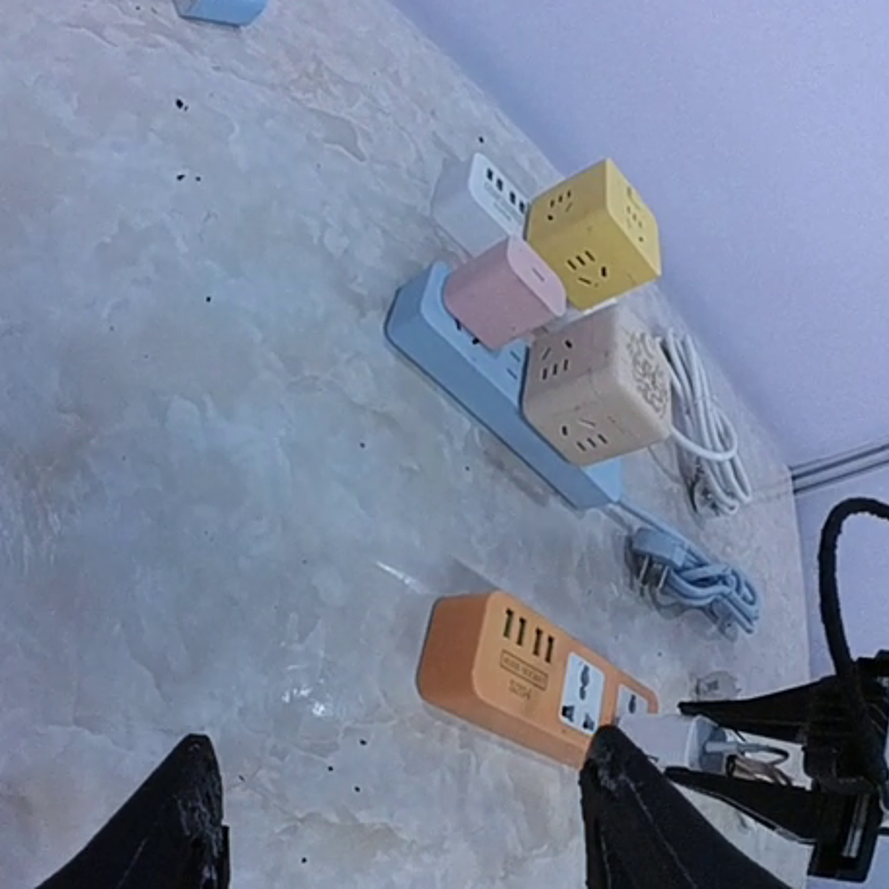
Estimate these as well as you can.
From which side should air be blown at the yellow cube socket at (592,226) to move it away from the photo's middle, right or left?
left
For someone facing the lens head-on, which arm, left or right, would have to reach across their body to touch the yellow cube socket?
right
